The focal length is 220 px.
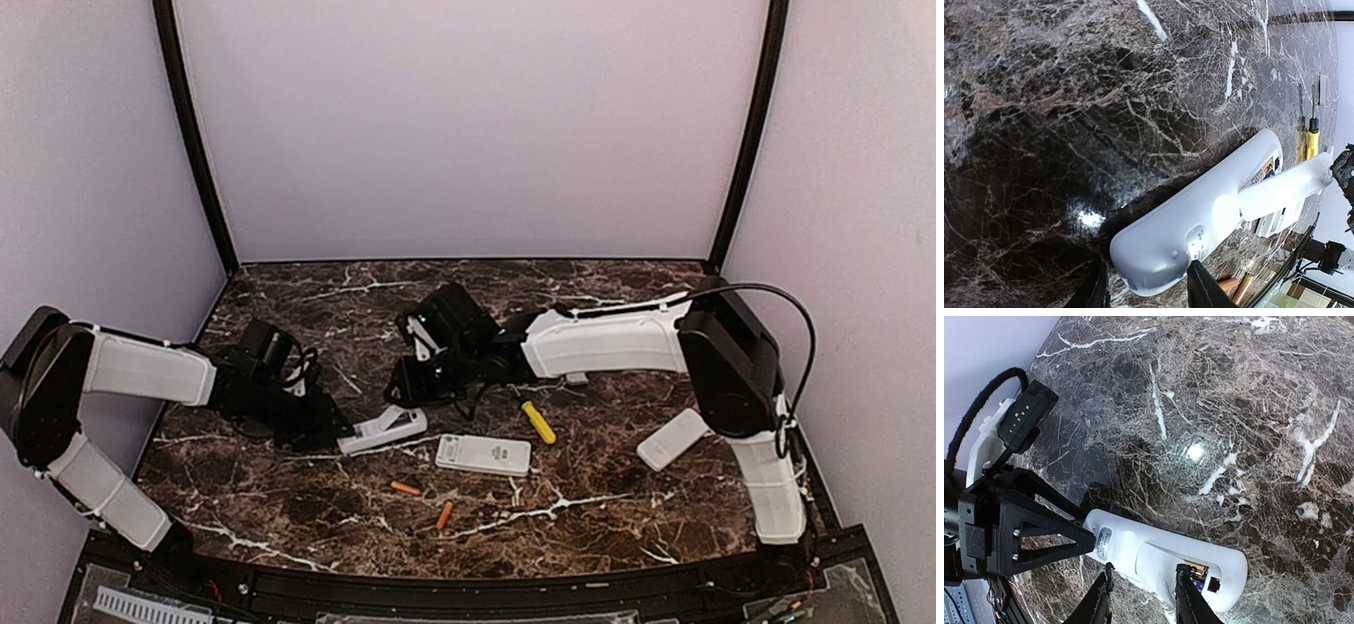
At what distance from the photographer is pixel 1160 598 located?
0.515 feet

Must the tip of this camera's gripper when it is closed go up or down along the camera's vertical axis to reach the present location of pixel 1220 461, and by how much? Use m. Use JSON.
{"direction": "up", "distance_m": 0.059}

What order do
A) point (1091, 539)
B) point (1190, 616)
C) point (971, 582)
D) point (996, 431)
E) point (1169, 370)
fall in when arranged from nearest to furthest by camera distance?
point (1190, 616), point (996, 431), point (1091, 539), point (1169, 370), point (971, 582)

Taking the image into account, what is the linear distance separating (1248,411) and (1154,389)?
8.9 cm

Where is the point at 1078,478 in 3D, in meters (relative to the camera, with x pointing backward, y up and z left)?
(-0.228, -0.009, 0.069)

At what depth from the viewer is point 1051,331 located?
36.0 cm

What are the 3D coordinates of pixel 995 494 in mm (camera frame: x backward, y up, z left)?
(-128, -16, 102)

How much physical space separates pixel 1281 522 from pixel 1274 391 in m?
0.094

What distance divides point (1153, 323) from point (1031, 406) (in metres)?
0.171

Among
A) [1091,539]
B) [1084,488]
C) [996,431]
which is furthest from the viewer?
[1084,488]

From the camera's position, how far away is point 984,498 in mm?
125

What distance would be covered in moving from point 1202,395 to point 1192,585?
14.3 centimetres

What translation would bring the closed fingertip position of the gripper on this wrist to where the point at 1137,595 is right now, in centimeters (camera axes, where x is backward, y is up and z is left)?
(-7.4, -5.5, 0.5)

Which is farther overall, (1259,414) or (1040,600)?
(1040,600)

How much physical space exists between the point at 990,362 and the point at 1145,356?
0.354 meters

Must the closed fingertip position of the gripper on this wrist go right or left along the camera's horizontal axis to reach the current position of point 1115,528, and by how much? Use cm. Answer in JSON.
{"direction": "left", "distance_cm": 2.2}

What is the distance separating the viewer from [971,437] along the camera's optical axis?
0.382 m

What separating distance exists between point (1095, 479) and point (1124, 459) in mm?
40

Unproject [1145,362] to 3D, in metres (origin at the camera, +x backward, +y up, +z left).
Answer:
(-0.207, 0.110, -0.003)

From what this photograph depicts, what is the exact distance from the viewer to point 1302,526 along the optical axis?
4.47 inches

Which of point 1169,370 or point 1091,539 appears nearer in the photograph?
point 1091,539

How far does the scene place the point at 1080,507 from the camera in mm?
219

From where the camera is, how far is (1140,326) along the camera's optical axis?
0.729ft

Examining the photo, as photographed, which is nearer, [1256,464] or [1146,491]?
[1256,464]

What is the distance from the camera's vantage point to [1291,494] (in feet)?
0.398

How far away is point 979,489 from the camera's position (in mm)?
125

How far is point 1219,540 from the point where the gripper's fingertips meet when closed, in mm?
73
